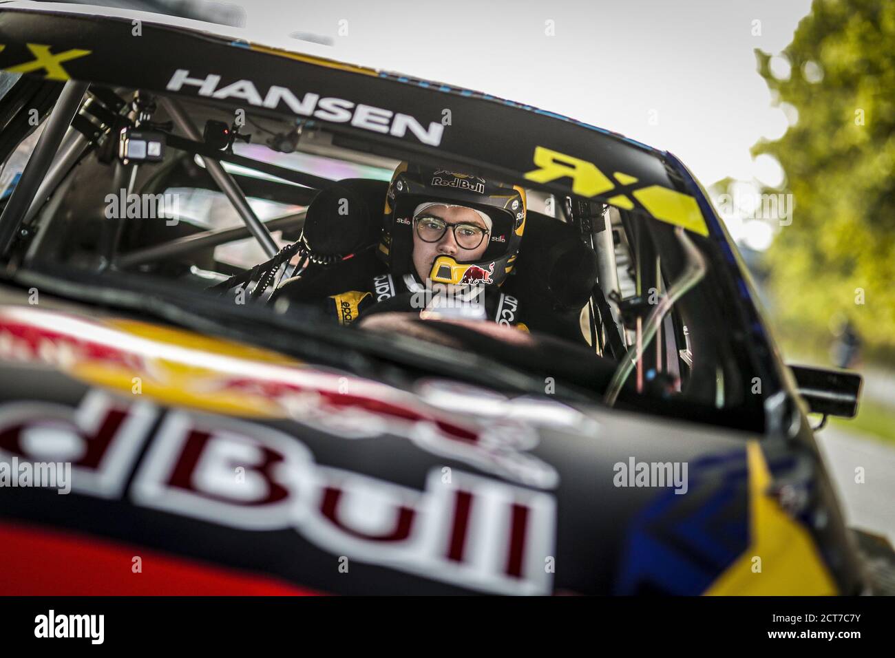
Operator: How far off is the eyeglasses at (459, 230) from the racing seat at (553, 277)? Spell it out.
Robot: Twenty-one centimetres
Operator: Find the real distance, not the image one, between the black helmet at (456, 194) and the driver at (443, 249). Spell it out.
Robot: Eleven centimetres
Operator: Looking at this photo, is the spot at pixel (565, 487) or the black helmet at (456, 194) farther from where the picture was taken?
Robot: The black helmet at (456, 194)
Operator: Give the depth of the spot at pixel (655, 200) relative to the camera. Spell it out.
Robot: One hundred ninety-two centimetres
Operator: Need depth of the driver from the camera. Spell it out.
Robot: Two hundred forty-one centimetres
